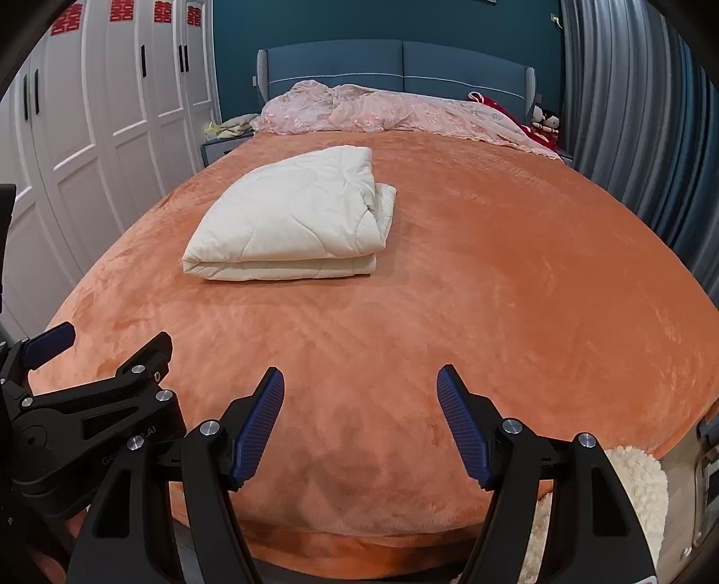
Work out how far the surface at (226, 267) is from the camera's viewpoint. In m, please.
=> Approx. 0.331 m.
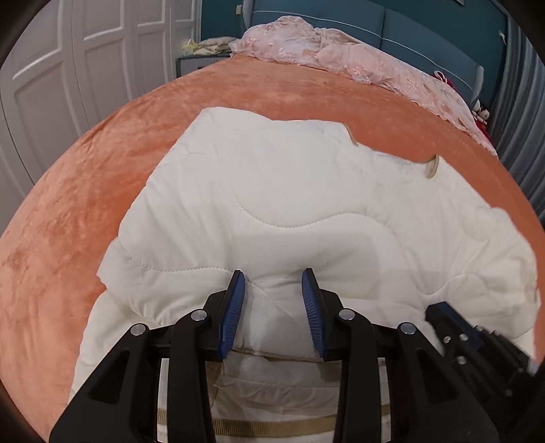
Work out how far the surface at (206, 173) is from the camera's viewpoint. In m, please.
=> Approx. 0.148 m.
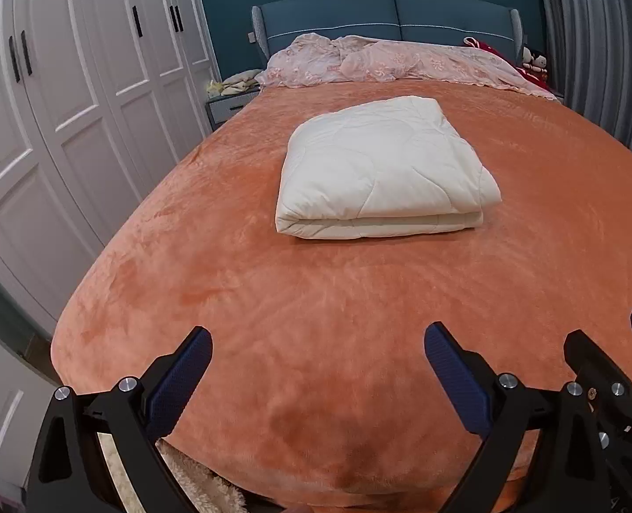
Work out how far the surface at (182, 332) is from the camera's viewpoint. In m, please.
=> Approx. 0.259 m.
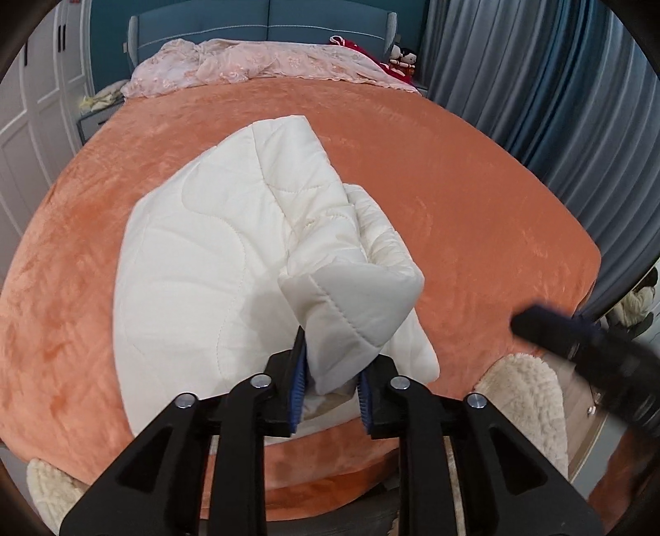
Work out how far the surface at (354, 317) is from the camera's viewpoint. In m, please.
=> Approx. 0.090 m.
